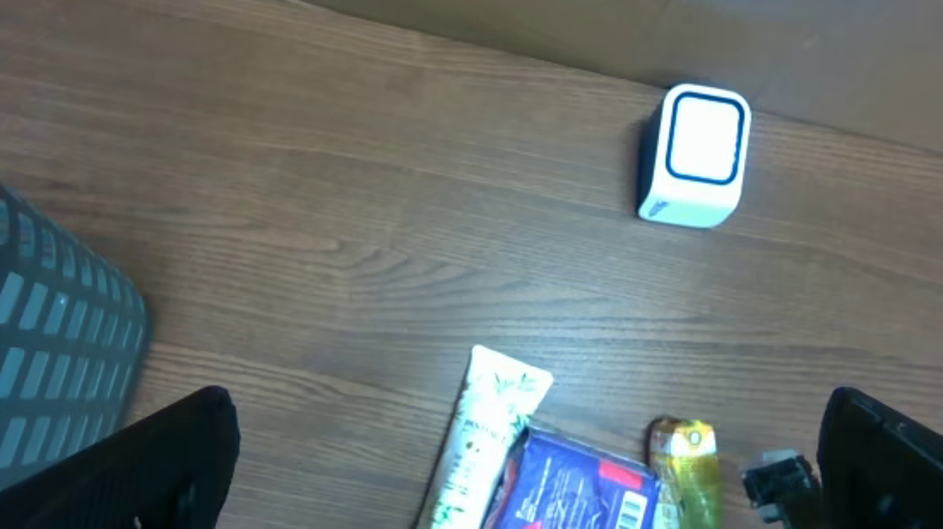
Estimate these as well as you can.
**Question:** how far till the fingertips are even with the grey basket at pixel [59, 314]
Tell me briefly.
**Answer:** Around 8.0 inches forward.

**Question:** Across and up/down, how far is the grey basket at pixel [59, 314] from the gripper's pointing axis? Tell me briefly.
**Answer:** It's 11.0 inches to the left and 4.9 inches down.

